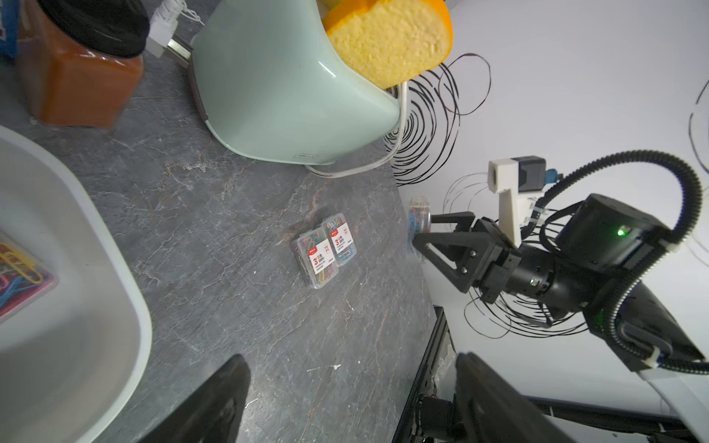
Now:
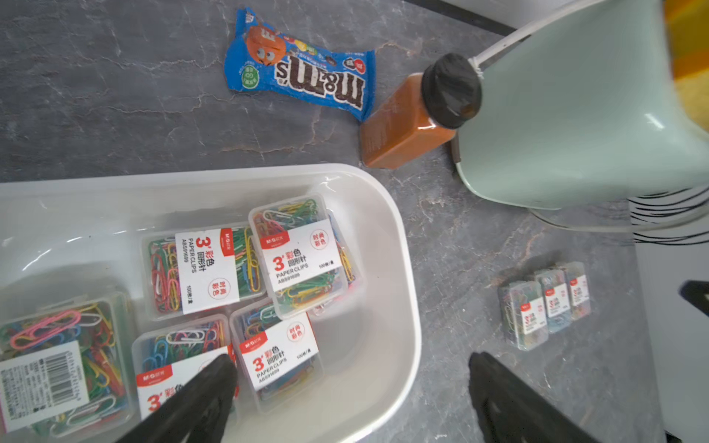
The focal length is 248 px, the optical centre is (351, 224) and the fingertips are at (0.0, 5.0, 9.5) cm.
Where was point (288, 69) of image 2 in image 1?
out of view
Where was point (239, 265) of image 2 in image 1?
out of view
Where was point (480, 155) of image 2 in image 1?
[227, 109]
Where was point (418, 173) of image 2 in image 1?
[157, 135]
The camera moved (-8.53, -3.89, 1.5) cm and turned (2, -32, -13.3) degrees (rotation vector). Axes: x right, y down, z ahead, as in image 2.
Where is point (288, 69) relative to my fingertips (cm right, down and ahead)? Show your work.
In image 1: out of view, so can't triangulate
Depth ~ 20.3 cm
Right of the camera ~ -5.2 cm
Down from the camera ~ -11.9 cm
From the fingertips = (right, down, depth) - fingertips = (-5.2, -11.9, 20.3) - (0.0, 5.0, 9.5) = (-5.2, -16.9, 10.8) cm
If I closed now, would that point be between the fingertips? no
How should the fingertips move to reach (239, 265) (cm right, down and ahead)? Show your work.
In image 1: out of view, so can't triangulate
Depth ~ 16.7 cm
Right of the camera ~ -7.6 cm
Down from the camera ~ 2.6 cm
From the fingertips = (right, down, depth) - fingertips = (-7.6, 2.6, 16.7) - (0.0, 5.0, 9.5) = (-7.6, -2.4, 7.2) cm
If I closed now, would that point be between the fingertips? no
